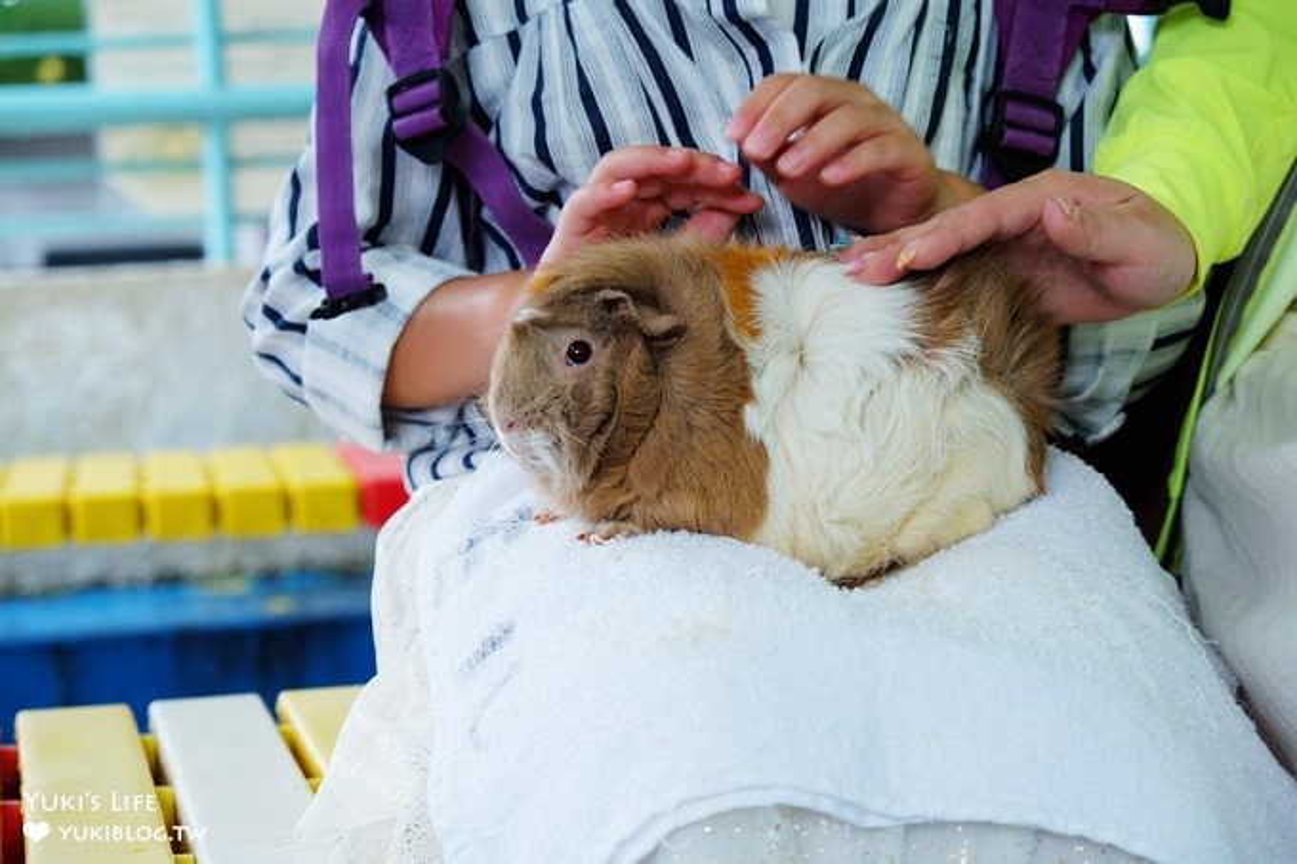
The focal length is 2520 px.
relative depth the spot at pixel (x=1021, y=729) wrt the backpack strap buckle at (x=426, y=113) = -0.243 m
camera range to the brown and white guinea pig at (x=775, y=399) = 1.091 m
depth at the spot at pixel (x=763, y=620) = 0.998 m
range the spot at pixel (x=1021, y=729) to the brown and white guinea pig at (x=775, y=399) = 0.191 m
